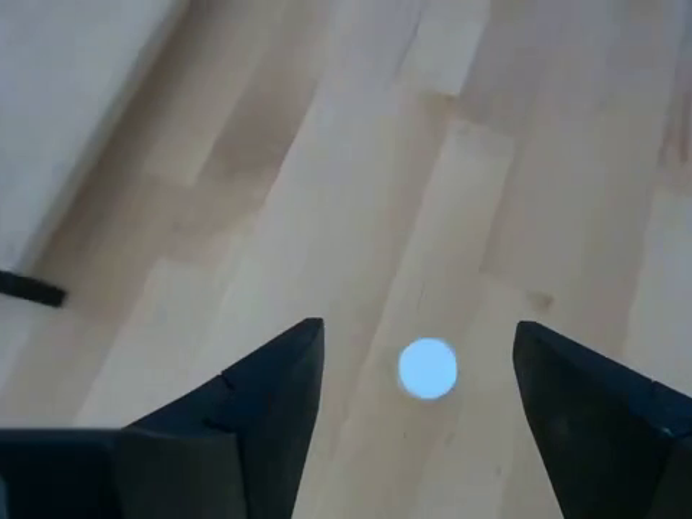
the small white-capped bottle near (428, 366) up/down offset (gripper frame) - Down by 9.1 centimetres.
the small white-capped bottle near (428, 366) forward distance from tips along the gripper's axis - 13.5 centimetres.
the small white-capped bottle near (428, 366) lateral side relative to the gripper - Right.
